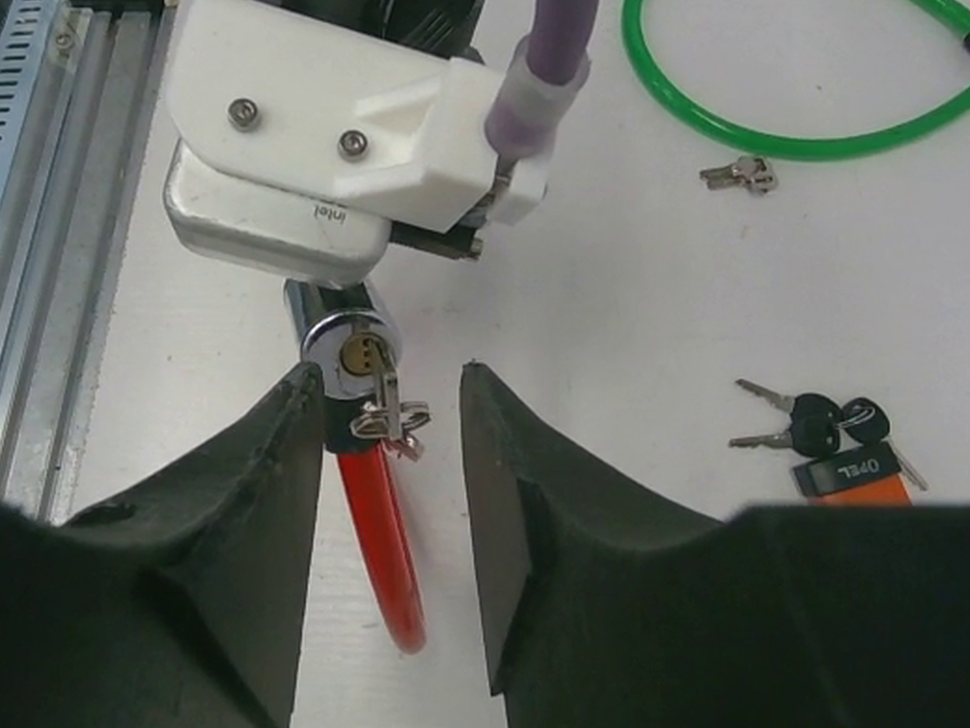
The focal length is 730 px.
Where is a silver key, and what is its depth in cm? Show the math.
Pixel: (752, 172)
Opposite edges: (710, 170), (776, 178)
Apparent size = √((776 - 710)² + (178 - 170)²) = 66 px
Real size ≈ 3.9 cm
Distance from the camera = focal length · real size / apparent size = 730 · 3.9 / 66 = 43.1 cm
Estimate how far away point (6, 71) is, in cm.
50.6
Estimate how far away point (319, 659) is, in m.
0.359
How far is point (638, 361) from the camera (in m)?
0.403
